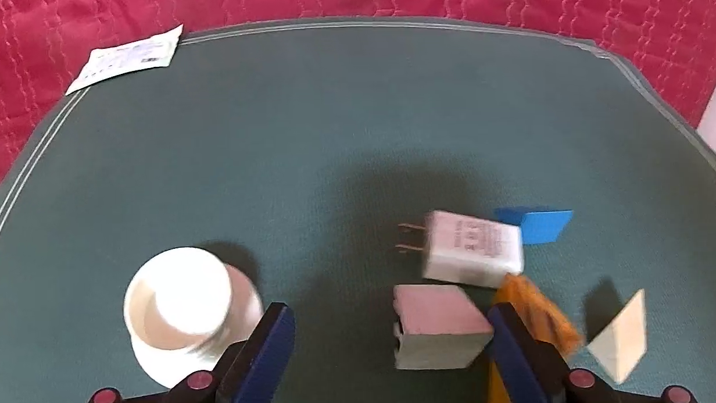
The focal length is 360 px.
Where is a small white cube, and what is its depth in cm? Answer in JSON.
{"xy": [441, 331], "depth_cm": 11.3}
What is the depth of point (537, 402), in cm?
7.0
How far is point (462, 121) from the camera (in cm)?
26.3
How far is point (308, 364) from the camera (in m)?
0.13
